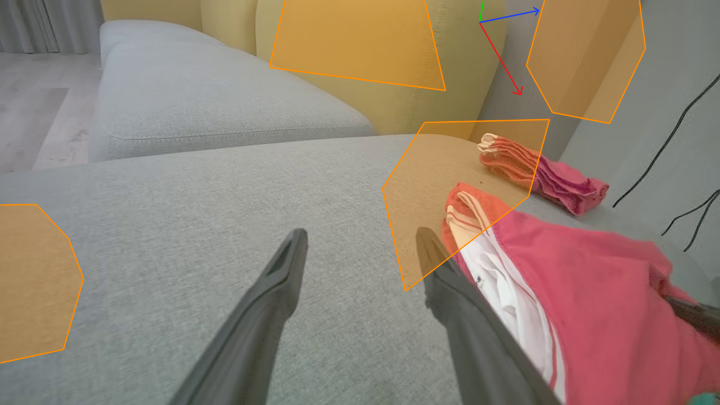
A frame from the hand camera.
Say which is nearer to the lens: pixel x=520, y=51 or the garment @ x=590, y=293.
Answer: the garment @ x=590, y=293
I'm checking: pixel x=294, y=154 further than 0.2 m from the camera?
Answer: yes
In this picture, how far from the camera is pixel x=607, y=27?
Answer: 0.588 m
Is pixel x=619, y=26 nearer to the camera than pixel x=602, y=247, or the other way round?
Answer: pixel x=602, y=247
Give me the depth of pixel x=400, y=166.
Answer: 0.347 m
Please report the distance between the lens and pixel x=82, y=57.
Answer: 2.122 m
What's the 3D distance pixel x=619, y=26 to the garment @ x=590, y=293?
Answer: 0.790 m
